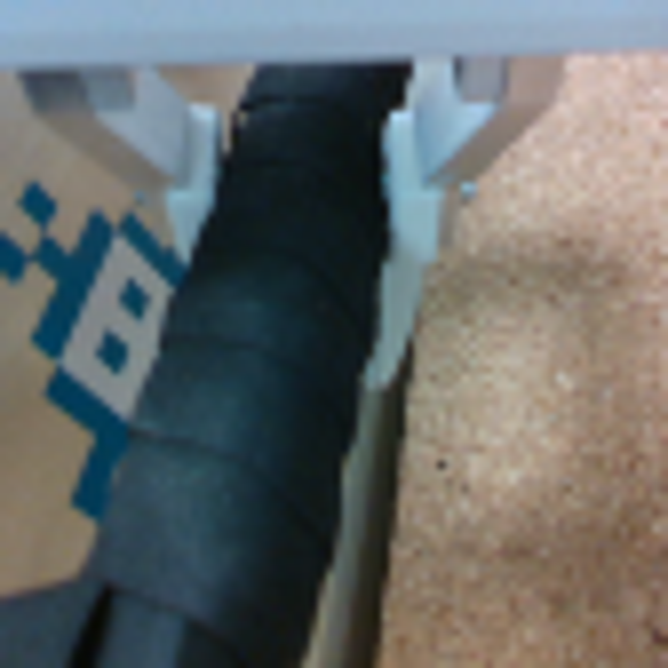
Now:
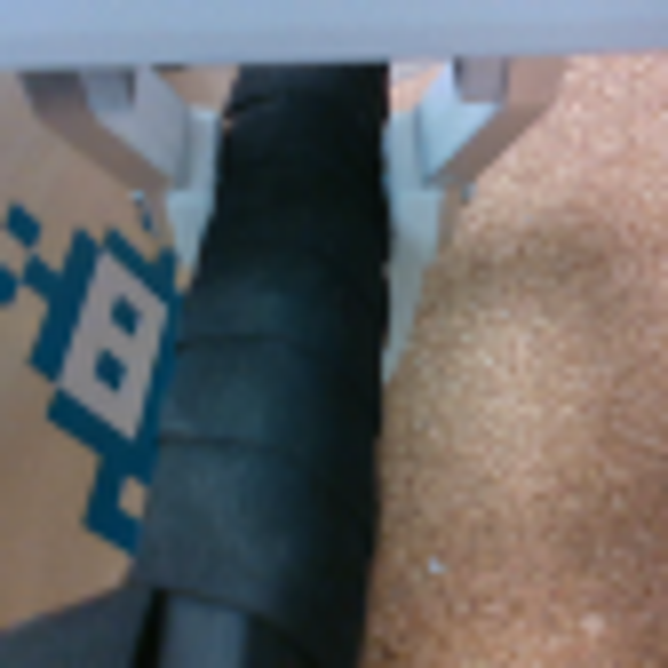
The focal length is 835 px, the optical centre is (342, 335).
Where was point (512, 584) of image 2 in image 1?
out of view
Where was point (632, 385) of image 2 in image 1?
out of view
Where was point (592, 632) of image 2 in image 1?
out of view
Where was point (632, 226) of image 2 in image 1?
out of view
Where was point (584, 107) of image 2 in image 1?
out of view
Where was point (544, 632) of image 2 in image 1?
out of view
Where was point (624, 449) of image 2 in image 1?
out of view
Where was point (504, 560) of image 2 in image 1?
out of view
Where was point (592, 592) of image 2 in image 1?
out of view
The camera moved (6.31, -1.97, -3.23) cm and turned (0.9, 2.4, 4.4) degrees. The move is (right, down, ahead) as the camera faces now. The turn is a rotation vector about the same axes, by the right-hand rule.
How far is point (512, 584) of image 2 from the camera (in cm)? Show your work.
Match in image 1: out of view, so can't triangulate
Depth by eye ~ 24.2 cm
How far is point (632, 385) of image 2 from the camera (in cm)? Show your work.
Match in image 1: out of view, so can't triangulate
Depth by eye ~ 26.1 cm
